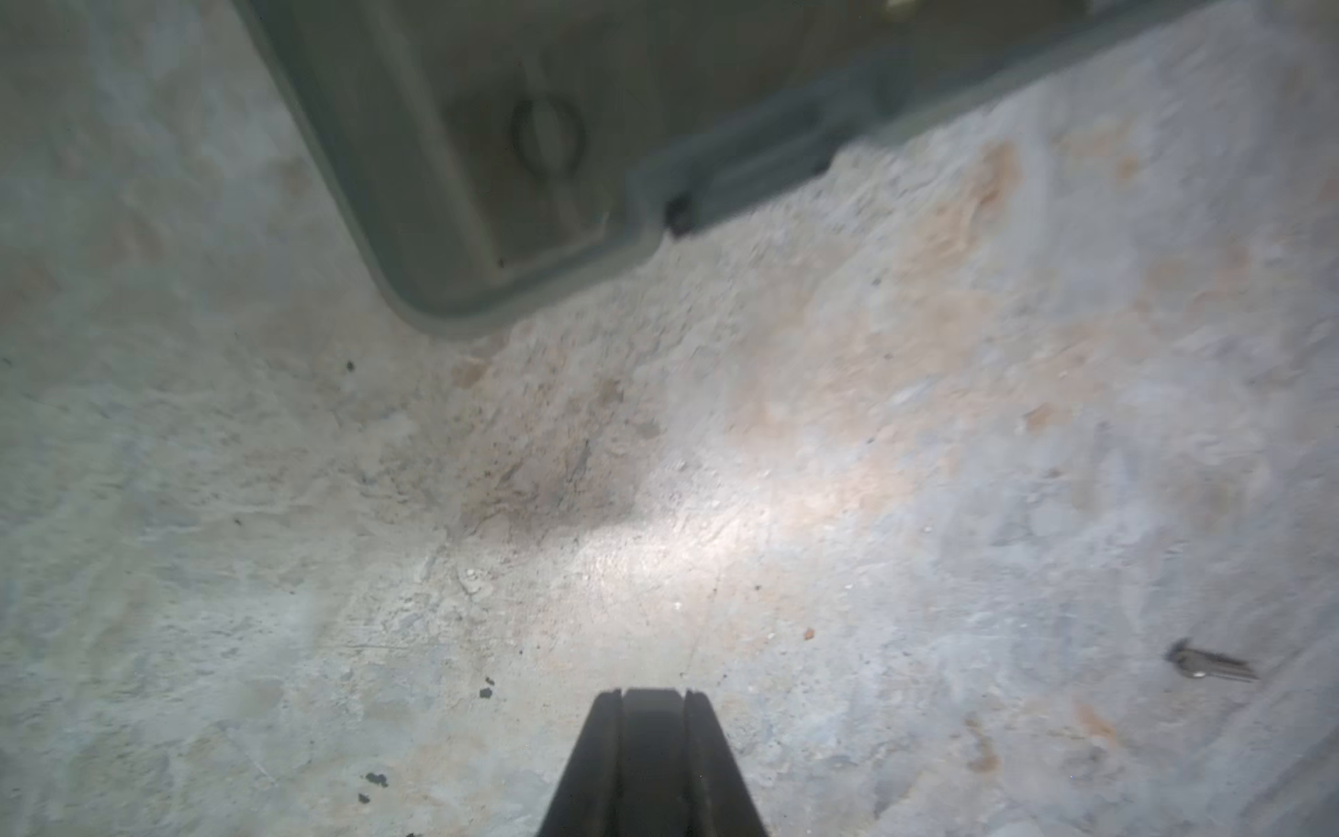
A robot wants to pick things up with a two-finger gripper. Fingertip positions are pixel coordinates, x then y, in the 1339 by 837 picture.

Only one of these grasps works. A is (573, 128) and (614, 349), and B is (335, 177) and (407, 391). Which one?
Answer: A

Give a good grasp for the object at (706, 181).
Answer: [[554, 172], [556, 378]]

